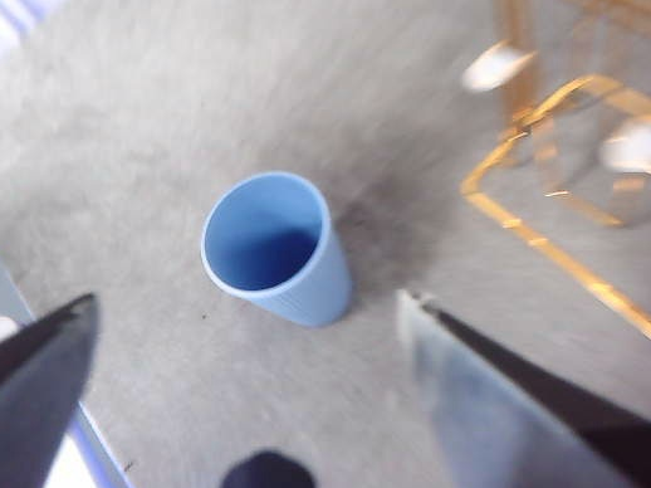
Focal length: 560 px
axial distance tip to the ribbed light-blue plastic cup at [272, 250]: 25.6 centimeters.
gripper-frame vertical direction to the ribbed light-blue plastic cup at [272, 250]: Down.
